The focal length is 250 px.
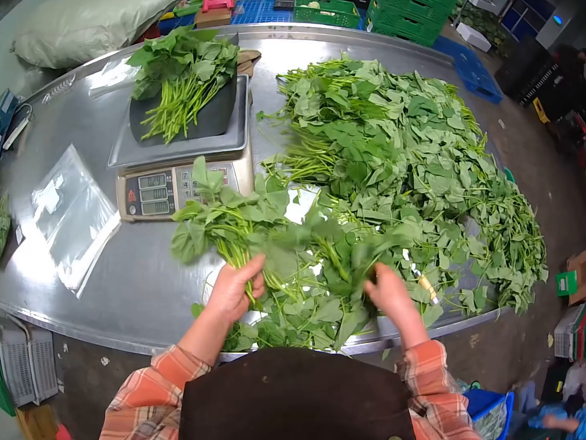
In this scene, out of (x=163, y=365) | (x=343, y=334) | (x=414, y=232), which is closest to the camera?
(x=163, y=365)

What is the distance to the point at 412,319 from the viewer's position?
0.353 m

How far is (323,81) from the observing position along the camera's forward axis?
1.536 ft

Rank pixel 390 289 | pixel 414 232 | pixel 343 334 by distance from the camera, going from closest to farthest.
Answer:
pixel 390 289 → pixel 343 334 → pixel 414 232

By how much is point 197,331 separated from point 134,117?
482 millimetres

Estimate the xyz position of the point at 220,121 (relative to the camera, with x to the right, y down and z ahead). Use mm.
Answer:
(-154, -210, 486)

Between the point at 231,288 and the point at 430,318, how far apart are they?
461 millimetres

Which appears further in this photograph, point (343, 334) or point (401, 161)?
point (401, 161)

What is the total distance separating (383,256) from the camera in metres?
0.513

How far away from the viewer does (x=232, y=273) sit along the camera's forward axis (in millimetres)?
350

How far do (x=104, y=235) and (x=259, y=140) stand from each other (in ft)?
1.536

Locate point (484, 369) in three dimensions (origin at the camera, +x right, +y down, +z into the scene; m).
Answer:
(1.276, 0.978, 1.051)

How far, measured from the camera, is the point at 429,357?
11.78 inches

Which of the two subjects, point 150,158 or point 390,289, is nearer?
point 390,289

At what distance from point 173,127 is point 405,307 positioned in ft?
1.836

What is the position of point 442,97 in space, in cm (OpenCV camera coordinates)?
(41.8, -35.1, 54.5)

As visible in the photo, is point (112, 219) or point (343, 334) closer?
point (343, 334)

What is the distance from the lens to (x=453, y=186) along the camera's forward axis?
0.480 m

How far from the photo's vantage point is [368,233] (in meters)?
0.544

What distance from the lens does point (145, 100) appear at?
0.478m

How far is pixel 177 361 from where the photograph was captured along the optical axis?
0.906ft

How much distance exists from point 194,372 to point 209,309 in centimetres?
9.6

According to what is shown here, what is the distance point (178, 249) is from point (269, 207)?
209 mm
